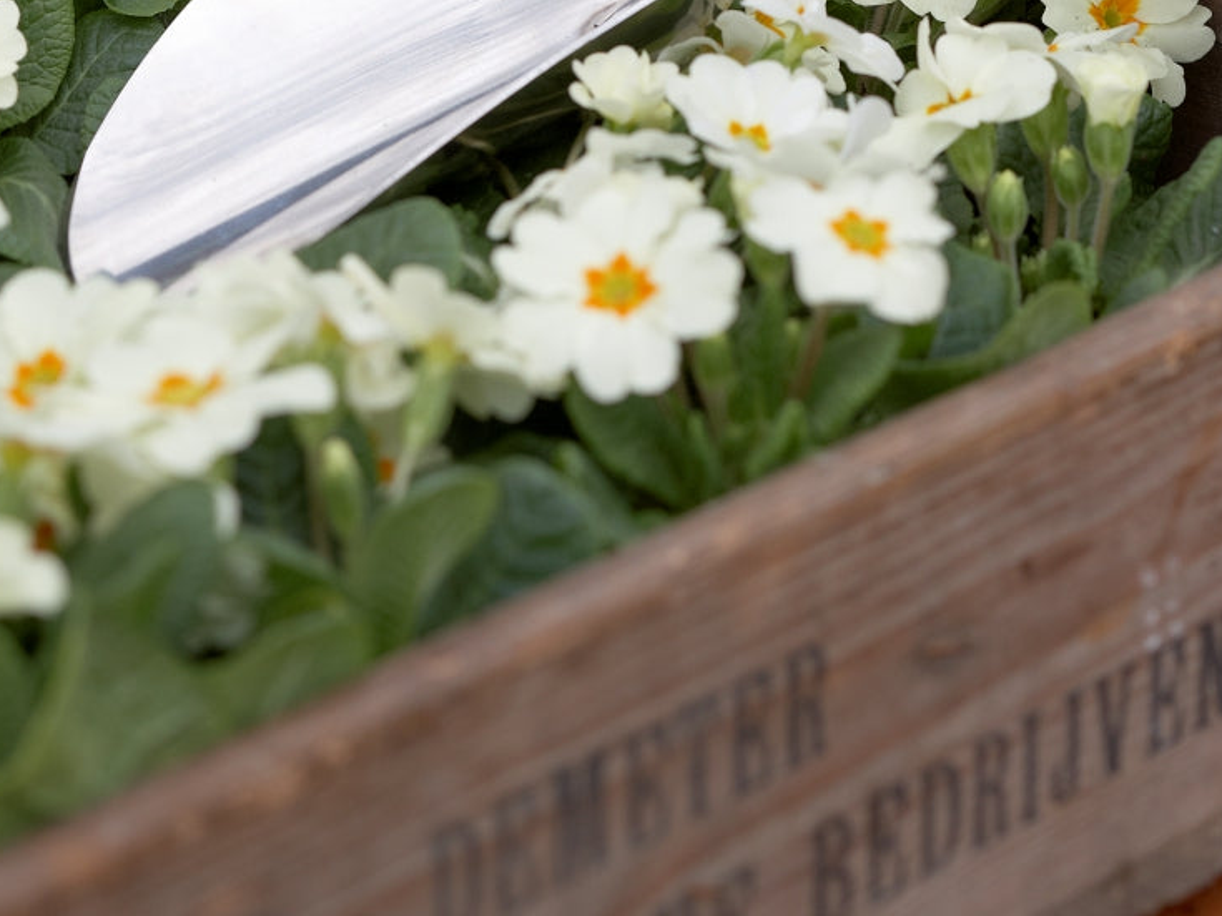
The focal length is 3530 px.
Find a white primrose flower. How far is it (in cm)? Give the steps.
Position in the image: (198, 389)
Edges: (88, 379), (335, 399)
Apparent size = √((335 - 88)² + (399 - 379)²) = 248 px
Physical size ≈ 3.7 cm
Depth = focal length × physical size / apparent size = 3530 × 3.7 / 248 = 52.7 cm
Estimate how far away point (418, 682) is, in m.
0.49
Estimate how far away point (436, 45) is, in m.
0.66
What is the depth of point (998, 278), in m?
0.59
